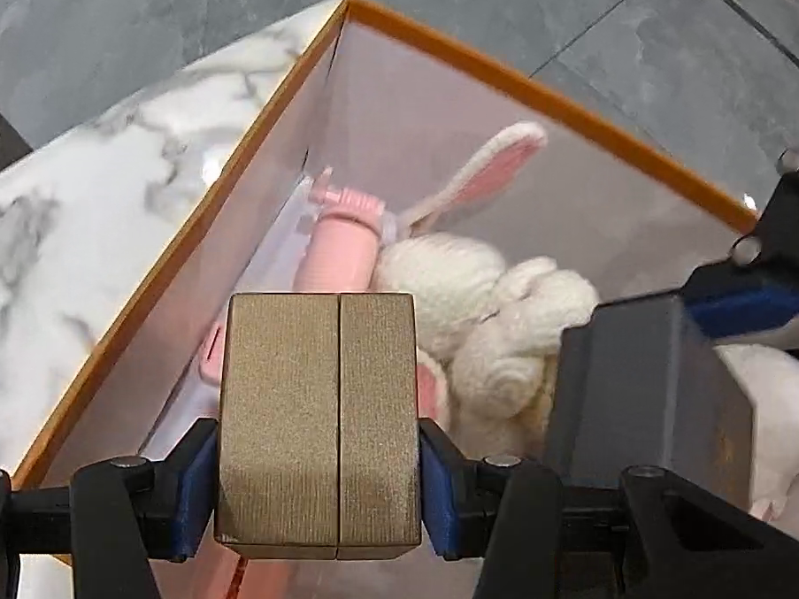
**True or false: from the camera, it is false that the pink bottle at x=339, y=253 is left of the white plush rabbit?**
false

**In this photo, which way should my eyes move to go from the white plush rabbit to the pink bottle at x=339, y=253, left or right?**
left

